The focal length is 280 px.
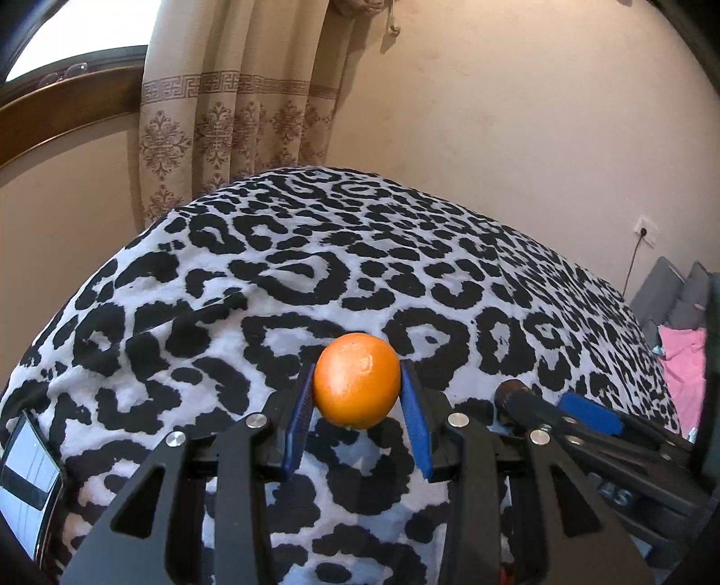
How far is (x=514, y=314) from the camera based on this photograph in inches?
9.55

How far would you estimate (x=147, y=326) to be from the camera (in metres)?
0.14

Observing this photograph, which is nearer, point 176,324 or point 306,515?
point 306,515

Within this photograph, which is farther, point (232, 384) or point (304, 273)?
point (304, 273)

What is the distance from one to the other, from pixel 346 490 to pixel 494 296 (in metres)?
0.23

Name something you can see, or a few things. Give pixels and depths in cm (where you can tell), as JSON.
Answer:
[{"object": "leopard-print blanket", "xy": [315, 251], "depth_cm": 24.5}, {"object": "phone screen", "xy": [29, 481]}, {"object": "orange", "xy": [357, 380], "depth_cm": 10.0}]

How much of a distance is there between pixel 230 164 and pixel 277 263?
499 mm

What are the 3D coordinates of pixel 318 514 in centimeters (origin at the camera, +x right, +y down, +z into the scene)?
(-1.9, 10.7, 10.4)

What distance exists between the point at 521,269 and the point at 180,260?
1.294 ft

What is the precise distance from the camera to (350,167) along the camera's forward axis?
113.2cm

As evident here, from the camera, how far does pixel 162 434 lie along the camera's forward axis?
10.8cm

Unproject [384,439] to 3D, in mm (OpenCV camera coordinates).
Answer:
(16, 81, 142)

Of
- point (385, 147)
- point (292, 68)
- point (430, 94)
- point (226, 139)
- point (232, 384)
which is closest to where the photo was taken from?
point (232, 384)

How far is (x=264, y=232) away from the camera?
0.25 meters

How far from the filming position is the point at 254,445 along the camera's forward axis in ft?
0.21

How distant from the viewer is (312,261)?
9.04 inches

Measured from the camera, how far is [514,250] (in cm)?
36.7

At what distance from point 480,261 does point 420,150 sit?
0.88 metres
